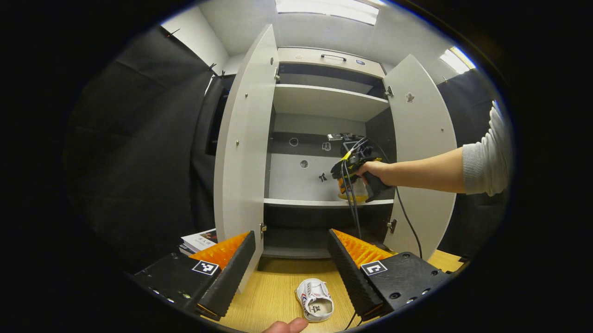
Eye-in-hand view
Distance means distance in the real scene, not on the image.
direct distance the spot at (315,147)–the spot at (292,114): 21.6 centimeters
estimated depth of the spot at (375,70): 45.6 centimeters
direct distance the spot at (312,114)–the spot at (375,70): 40.8 centimeters
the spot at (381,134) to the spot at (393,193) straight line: 28.6 centimeters
